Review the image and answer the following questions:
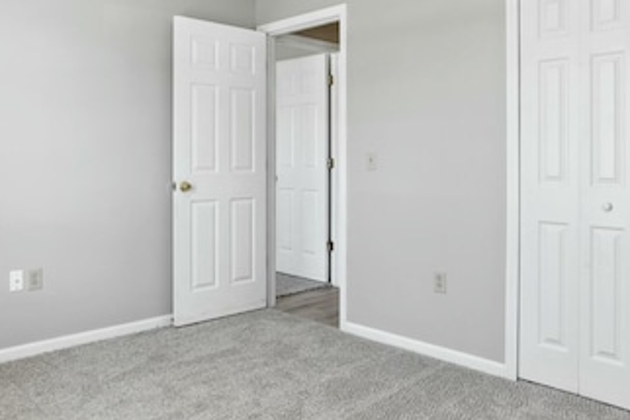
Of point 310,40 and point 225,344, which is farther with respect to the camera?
point 310,40

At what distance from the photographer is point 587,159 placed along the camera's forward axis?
2.80m

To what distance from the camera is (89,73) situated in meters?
3.49

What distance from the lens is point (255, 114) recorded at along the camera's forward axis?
14.1ft

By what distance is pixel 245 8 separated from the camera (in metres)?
4.38

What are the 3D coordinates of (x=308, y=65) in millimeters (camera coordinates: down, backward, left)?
(-1366, -5478, 71)

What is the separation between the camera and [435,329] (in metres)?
3.45

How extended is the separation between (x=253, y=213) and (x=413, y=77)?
1.57 metres

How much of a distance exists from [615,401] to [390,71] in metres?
2.10

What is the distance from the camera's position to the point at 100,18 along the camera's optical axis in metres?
3.52

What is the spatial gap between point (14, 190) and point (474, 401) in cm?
264

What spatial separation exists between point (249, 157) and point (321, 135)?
4.36ft

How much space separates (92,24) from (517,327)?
2974 mm

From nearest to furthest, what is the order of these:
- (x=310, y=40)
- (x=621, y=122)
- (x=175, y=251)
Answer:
(x=621, y=122) < (x=175, y=251) < (x=310, y=40)

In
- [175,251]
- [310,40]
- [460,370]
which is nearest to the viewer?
[460,370]

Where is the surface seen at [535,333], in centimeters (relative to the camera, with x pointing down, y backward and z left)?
(61, -304, -110)

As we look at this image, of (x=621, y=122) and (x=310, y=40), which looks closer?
(x=621, y=122)

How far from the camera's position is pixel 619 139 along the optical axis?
2709mm

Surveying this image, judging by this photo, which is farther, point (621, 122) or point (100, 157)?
point (100, 157)

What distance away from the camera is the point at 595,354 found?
285 centimetres

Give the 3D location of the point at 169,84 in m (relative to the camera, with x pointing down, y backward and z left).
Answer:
(-0.85, -3.90, 0.99)

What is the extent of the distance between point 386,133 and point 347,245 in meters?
0.79

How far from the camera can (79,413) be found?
2.61m
